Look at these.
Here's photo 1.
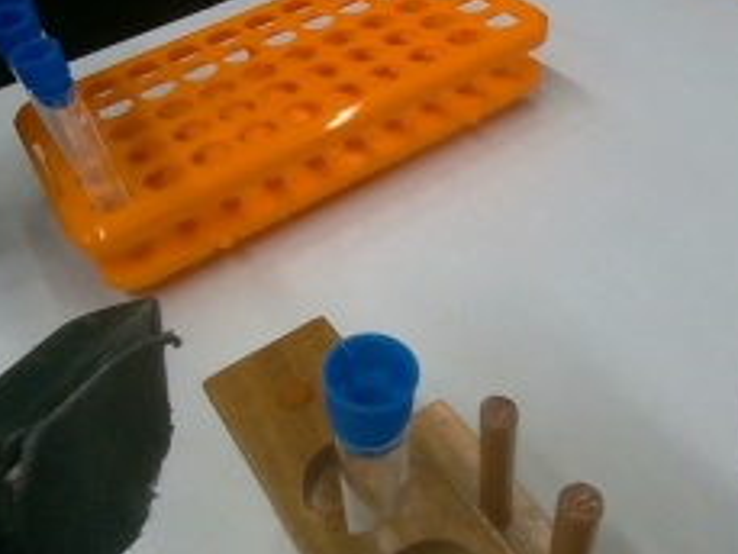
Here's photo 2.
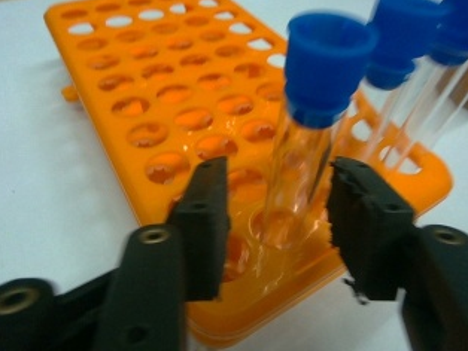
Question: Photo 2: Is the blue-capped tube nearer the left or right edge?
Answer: Right

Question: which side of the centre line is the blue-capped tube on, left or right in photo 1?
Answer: Left

